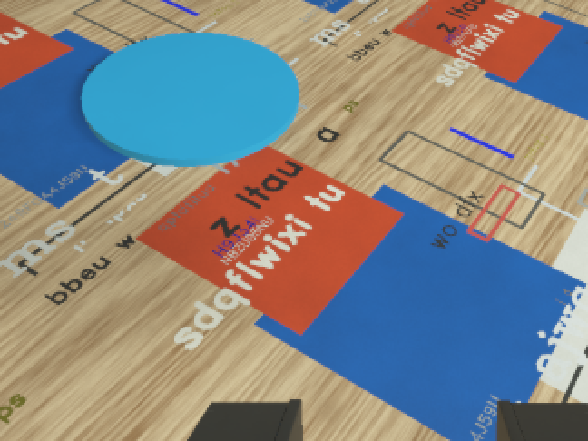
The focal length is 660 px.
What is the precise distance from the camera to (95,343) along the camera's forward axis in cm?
21.5

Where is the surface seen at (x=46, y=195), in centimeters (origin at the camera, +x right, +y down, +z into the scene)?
(-8.8, -0.9, 25.9)

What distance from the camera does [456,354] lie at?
20.8 cm

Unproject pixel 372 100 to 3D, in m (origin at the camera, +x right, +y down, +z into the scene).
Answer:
(0.036, -0.054, 0.298)

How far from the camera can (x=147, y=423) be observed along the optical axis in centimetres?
19.6

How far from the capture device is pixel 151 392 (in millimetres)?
203

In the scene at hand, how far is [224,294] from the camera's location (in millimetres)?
226

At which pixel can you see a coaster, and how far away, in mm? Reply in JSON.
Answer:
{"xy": [191, 98], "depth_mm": 291}

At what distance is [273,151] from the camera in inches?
10.81

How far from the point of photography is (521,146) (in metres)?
0.277

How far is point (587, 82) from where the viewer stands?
0.309m
